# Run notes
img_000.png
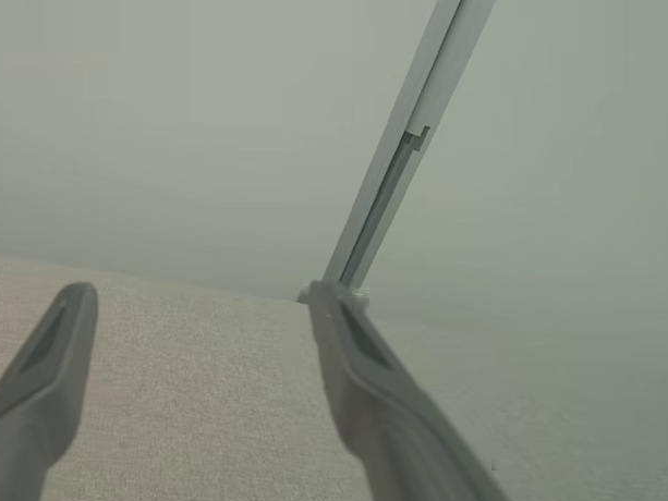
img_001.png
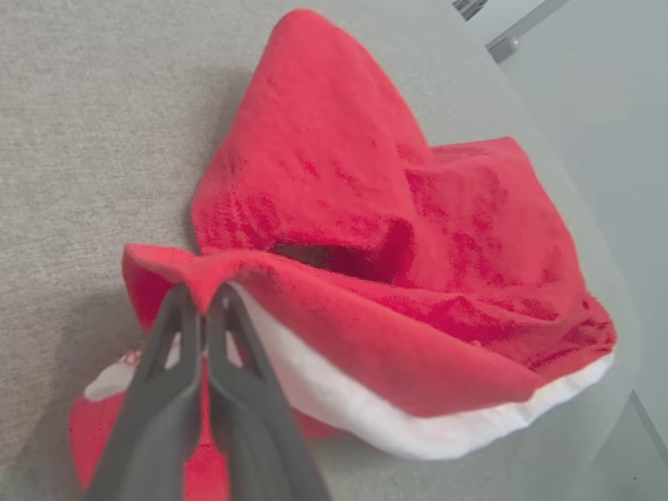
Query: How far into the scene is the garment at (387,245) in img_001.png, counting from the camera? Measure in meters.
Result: roughly 0.225 m
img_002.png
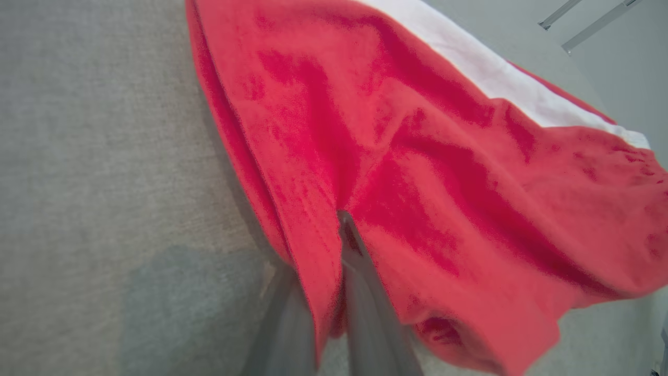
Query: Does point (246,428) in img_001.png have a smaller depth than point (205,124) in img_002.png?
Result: yes
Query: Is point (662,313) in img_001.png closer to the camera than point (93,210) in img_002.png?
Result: no
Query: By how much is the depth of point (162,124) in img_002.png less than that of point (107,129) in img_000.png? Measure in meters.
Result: 0.528 m
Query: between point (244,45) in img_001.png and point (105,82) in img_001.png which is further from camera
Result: point (244,45) in img_001.png
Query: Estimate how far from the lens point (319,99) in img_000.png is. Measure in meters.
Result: roughly 0.697 m
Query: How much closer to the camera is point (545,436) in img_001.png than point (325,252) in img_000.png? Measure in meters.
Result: 0.449 m
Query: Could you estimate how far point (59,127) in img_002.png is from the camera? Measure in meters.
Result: roughly 0.076 m
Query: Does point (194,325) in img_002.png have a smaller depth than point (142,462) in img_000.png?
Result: yes
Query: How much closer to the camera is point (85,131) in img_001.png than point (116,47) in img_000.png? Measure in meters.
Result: 0.390 m
